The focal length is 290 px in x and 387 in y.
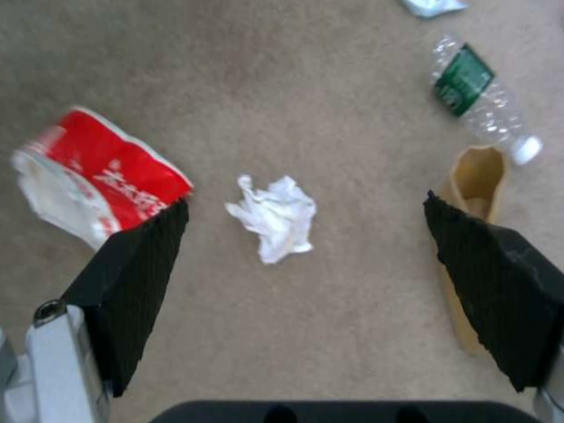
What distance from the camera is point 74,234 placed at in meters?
0.32

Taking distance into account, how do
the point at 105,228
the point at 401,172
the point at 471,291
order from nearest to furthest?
the point at 471,291 < the point at 105,228 < the point at 401,172

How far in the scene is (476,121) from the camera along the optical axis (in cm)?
41.9

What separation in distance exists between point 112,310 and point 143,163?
0.28m

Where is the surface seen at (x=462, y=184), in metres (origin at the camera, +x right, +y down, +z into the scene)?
(0.216, -0.024, 0.346)

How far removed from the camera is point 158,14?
0.42m

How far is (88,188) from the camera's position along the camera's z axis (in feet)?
0.89

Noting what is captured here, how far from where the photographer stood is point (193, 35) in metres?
0.42

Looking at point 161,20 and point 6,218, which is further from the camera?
point 161,20

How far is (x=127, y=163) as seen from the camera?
31.9cm

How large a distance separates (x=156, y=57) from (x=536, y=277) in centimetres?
43.2

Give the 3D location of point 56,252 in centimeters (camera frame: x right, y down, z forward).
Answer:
(-23.5, 3.2, 30.6)

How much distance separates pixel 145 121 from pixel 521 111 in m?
0.55

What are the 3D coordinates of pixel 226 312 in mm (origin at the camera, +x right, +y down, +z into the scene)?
(-57, 78, 303)

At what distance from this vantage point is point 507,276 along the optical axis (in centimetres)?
8.2

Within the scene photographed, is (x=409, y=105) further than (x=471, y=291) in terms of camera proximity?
Yes

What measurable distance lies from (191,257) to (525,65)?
0.58 metres

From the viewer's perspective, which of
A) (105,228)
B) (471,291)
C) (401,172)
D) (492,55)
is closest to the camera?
(471,291)

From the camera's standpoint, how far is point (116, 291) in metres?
0.08

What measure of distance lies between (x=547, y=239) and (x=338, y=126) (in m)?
0.30

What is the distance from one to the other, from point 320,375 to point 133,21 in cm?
42.3

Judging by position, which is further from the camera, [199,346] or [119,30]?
[119,30]

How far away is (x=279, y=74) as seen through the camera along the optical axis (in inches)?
16.29
